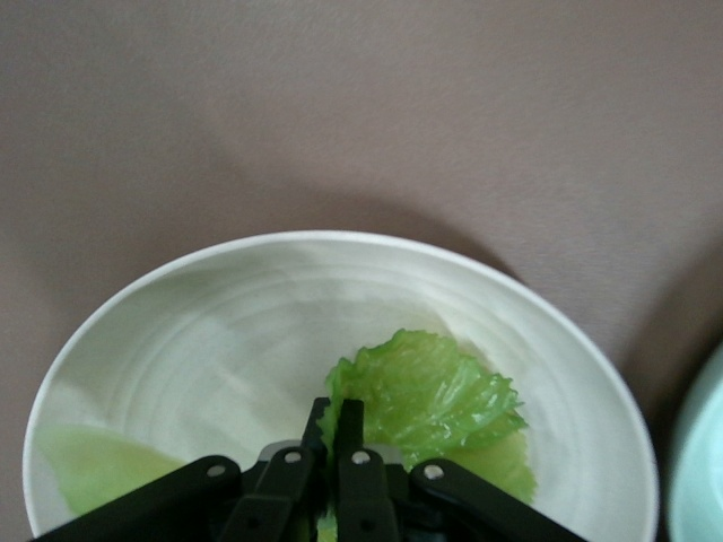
camera to the spot at x=608, y=123 distance pls

The spot at x=608, y=123 sits 5.6 inches from the camera.

Between the lettuce at x=435, y=395 and the cream plate at x=203, y=328, what's the distance?

From the lettuce at x=435, y=395 to the cream plate at x=203, y=328 it is 3.4 inches.

Which is closer to where the photo was taken from, the spot at x=92, y=484 or the spot at x=362, y=428?

When the spot at x=92, y=484 and the spot at x=362, y=428 are compared by distance to the camera, the closer is the spot at x=362, y=428.

how much behind the spot at x=359, y=114 is the spot at x=27, y=278

From the viewpoint, the spot at x=27, y=278 is farther than the spot at x=359, y=114 by approximately 0.9 inches.

what is distance of the cream plate at x=203, y=328 to the camera

Seen from the camera, the cream plate at x=203, y=328 lies at a depth of 6.1 inches.

Work out how far the lettuce at x=435, y=395 is from the camera's viewpoint.

Measured from the camera, the lettuce at x=435, y=395 is 6.0 inches away.

